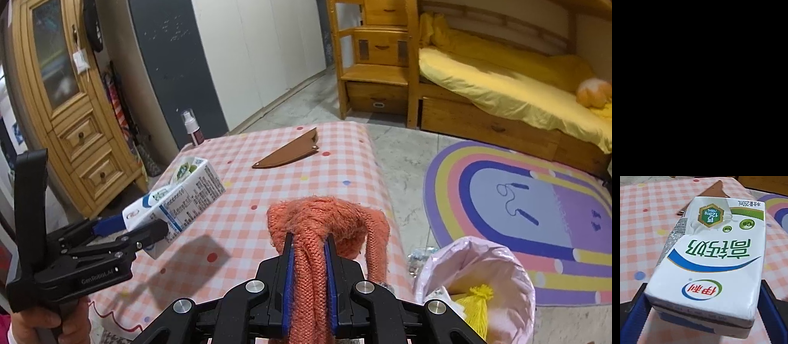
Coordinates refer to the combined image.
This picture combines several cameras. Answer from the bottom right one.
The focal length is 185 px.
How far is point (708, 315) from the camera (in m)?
0.092
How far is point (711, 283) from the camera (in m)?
0.102
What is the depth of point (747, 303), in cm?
9.1
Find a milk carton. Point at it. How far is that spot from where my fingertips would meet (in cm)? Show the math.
Where the fingertips would meet: at (703, 288), depth ~ 13.1 cm
Milk carton: at (711, 263), depth ~ 11.5 cm
Ahead = object depth - fingertip depth = 11.5 - 13.1 = -1.6 cm
Right of the fingertips ~ 0.5 cm
Down from the fingertips ~ -2.1 cm
Total distance = sqrt(ahead**2 + right**2 + down**2) = sqrt((-1.6)**2 + 0.5**2 + (-2.1)**2) = 2.7 cm
